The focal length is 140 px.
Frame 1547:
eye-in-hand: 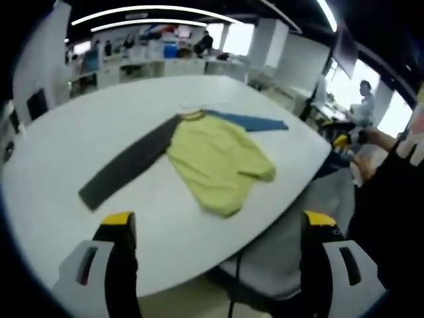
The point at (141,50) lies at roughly 1532 mm from the camera.
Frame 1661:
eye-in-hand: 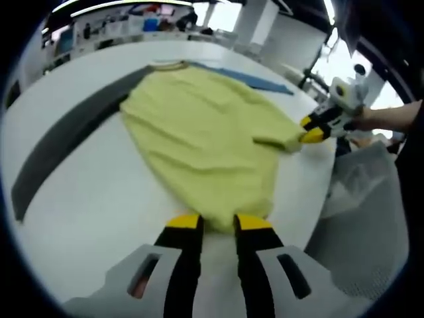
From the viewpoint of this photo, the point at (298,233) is 136 mm away.
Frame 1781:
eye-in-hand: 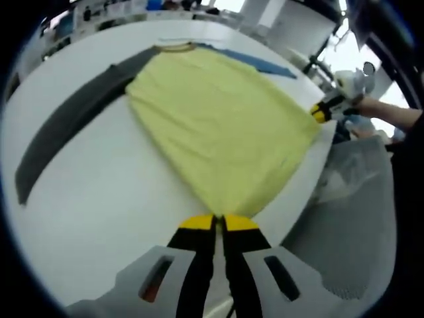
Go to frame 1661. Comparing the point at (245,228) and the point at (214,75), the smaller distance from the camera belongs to the point at (245,228).
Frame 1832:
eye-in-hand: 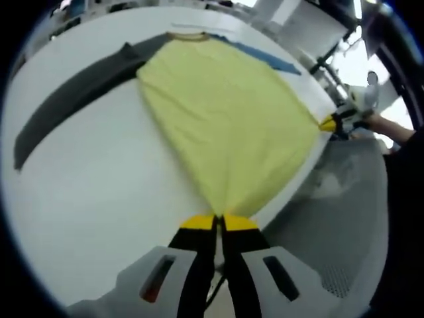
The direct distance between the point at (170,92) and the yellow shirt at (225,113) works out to 83 mm.
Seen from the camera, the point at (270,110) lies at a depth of 240 mm.
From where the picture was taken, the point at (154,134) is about 147 mm away.
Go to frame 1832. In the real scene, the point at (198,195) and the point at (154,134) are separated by 83 mm, point to point.
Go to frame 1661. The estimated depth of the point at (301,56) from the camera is 3042 mm.
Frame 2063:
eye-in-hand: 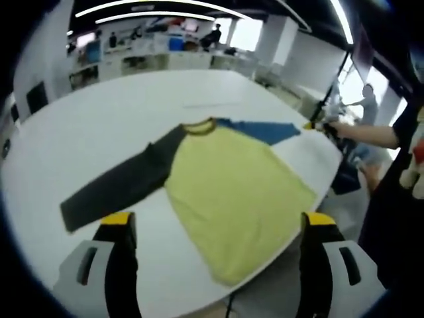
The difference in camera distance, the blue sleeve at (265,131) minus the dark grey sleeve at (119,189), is 281 mm.
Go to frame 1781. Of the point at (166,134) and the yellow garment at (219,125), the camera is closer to the point at (166,134).
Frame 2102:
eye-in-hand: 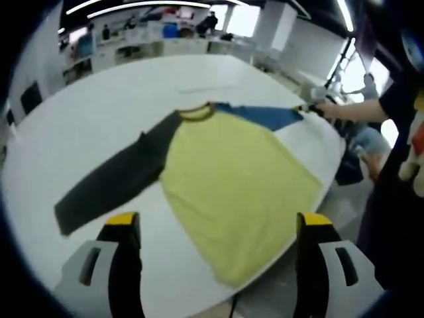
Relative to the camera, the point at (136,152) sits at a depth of 283 mm.
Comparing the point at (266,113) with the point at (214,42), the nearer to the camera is the point at (266,113).
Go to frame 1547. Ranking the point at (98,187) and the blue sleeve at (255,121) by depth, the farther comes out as the blue sleeve at (255,121).
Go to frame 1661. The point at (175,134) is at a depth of 176 mm.
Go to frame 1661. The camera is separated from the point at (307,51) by 2812 mm.
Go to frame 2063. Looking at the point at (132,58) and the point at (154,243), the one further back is the point at (132,58).
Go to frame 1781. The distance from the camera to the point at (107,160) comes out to 124 mm.
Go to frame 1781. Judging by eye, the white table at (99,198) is 103 mm from the camera.
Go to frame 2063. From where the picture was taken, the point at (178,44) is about 1764 mm away.
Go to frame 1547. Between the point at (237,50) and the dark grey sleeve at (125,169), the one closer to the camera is the dark grey sleeve at (125,169).
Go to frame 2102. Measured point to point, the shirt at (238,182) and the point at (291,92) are 784 mm apart.
